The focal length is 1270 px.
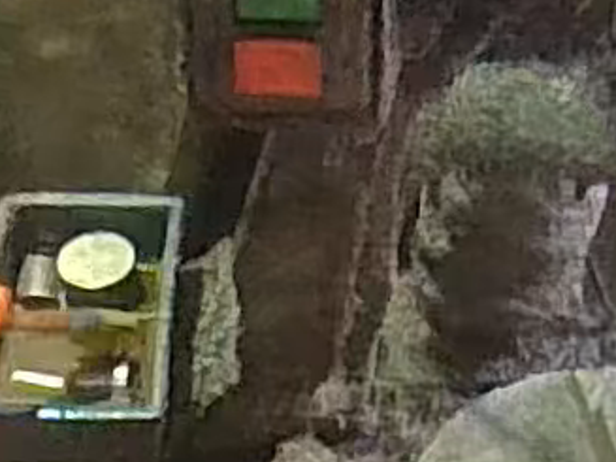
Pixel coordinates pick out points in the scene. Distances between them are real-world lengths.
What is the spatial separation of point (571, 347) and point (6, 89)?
87.6cm

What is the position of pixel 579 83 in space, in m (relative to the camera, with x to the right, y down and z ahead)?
(0.113, -0.061, 0.530)

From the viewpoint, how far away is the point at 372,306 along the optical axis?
56.4cm

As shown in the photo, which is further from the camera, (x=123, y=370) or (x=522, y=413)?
(x=123, y=370)

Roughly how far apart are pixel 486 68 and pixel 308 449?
208mm

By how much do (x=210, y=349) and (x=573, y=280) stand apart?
0.197m

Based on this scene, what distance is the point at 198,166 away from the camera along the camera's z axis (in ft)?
4.201

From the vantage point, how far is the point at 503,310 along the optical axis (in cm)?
64.0

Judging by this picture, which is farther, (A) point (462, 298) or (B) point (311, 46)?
(A) point (462, 298)

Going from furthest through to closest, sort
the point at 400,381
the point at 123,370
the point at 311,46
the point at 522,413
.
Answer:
the point at 400,381, the point at 123,370, the point at 522,413, the point at 311,46

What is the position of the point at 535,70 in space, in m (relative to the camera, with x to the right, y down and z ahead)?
(0.097, -0.068, 0.543)

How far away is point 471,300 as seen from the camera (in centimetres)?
64.6

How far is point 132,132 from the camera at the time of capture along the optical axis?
56.50 inches

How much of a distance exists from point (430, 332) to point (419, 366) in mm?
19

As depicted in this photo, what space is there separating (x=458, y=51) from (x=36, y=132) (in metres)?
1.113

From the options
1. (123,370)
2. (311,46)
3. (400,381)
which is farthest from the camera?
(400,381)

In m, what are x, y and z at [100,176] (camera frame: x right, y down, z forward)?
(-0.242, -0.064, 1.473)

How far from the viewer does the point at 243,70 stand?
0.338 metres

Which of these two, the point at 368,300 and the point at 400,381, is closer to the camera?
the point at 368,300

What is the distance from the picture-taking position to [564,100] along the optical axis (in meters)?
0.530

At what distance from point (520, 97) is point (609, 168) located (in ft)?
0.156

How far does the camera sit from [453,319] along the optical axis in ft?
2.166

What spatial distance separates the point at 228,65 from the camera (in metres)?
0.338
